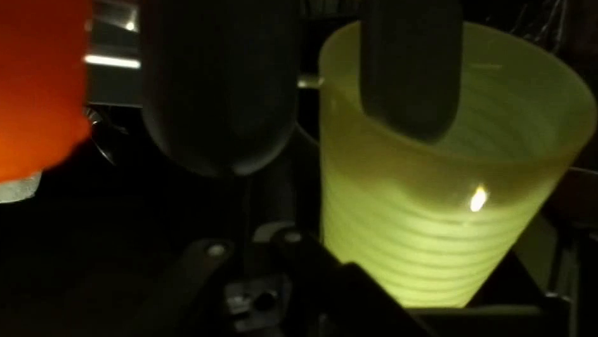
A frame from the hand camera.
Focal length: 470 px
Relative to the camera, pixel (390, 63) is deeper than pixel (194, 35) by 27 millimeters.
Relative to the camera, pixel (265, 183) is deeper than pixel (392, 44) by 192 millimeters.
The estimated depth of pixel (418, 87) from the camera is 136 millimeters.
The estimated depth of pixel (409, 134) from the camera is 136 millimeters.
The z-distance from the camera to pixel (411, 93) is 135 millimeters.
